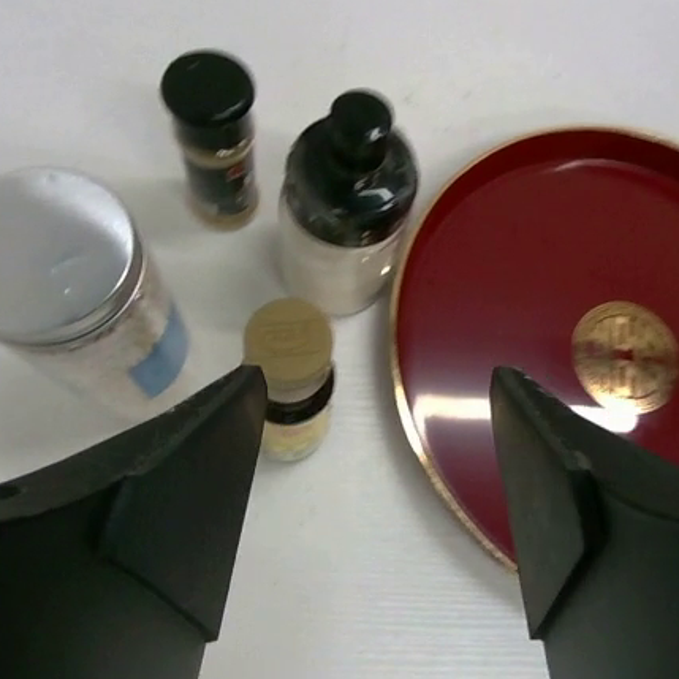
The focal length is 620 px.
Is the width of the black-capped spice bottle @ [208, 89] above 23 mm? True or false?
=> True
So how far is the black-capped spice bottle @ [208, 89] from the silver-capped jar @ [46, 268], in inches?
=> 4.8 in
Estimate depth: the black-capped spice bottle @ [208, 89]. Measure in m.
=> 0.270 m
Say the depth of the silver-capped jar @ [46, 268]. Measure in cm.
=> 18.8 cm
